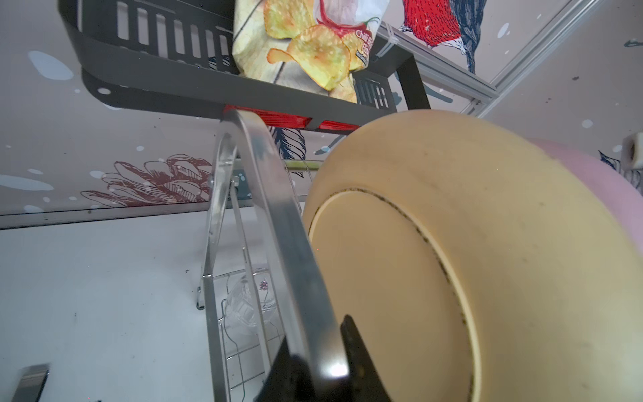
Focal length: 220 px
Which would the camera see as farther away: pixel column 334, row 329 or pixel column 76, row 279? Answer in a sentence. Of pixel column 334, row 329 and pixel column 76, row 279, the one sitting further away is pixel column 76, row 279.
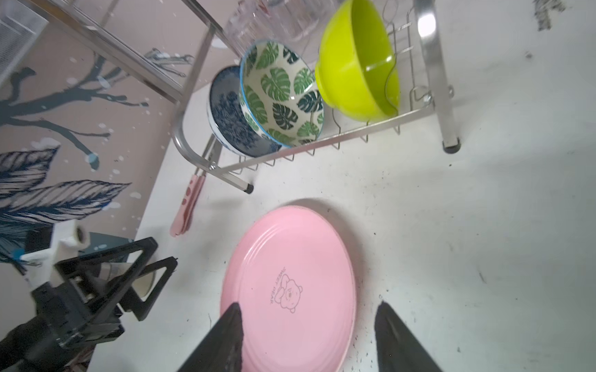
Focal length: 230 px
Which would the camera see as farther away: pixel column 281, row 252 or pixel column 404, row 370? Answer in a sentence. Of pixel column 281, row 252 and pixel column 404, row 370, the one sitting further away is pixel column 281, row 252.
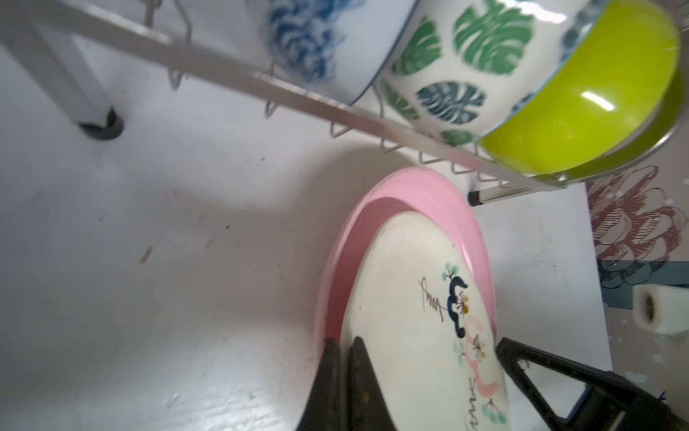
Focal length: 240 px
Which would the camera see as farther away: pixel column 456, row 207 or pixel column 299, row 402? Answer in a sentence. Of pixel column 456, row 207 and pixel column 299, row 402, the one sitting further away is pixel column 456, row 207.
